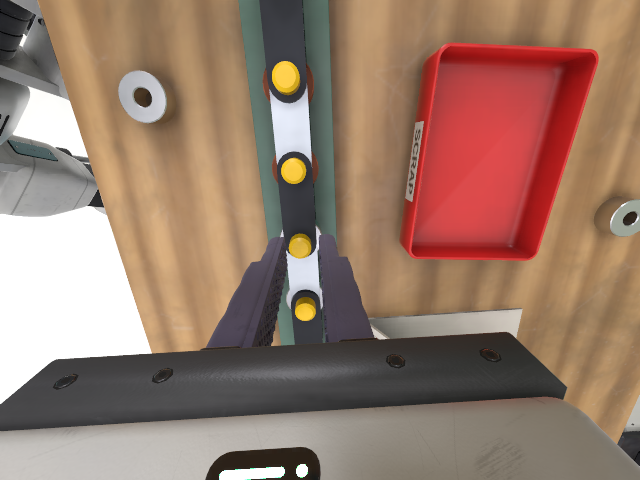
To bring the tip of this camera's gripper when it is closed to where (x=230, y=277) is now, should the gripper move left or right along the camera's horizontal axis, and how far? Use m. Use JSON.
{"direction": "left", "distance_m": 0.088}

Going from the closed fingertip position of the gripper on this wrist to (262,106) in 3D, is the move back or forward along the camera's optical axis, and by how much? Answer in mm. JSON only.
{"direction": "forward", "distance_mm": 27}

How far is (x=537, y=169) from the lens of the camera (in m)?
0.27

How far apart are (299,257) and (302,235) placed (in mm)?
19

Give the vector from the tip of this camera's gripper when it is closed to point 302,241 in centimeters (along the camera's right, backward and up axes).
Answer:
(-0.2, -1.9, 0.7)

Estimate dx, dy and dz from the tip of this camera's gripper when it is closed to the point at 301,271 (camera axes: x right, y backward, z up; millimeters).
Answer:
(-5, -49, -22)

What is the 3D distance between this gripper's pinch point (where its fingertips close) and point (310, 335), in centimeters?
11.1

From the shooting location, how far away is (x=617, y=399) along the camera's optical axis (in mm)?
388

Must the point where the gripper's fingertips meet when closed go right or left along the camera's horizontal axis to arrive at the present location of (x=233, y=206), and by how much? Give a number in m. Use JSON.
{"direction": "left", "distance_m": 0.076}

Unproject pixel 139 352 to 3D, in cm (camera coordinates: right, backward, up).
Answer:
(-93.1, -140.5, -58.0)

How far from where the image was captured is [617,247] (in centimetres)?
30.8

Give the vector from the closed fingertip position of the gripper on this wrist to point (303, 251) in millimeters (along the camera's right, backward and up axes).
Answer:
(-1, -22, -2)

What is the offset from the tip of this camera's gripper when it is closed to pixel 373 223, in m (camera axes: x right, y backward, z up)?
(0.070, -0.082, 0.026)

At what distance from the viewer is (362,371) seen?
6.6 cm

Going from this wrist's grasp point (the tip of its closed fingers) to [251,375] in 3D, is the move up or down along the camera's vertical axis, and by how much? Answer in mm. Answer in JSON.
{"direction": "down", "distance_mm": 25}

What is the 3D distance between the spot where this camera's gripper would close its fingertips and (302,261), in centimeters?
4.7

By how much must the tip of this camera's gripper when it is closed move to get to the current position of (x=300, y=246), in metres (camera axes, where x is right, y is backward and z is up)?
(-0.003, -0.020, 0.003)

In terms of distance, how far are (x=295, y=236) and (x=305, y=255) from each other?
0.02m

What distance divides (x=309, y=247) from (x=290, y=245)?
0.02 metres

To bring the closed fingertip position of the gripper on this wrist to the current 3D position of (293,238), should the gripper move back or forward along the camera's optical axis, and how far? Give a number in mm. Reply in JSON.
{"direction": "forward", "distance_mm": 23}
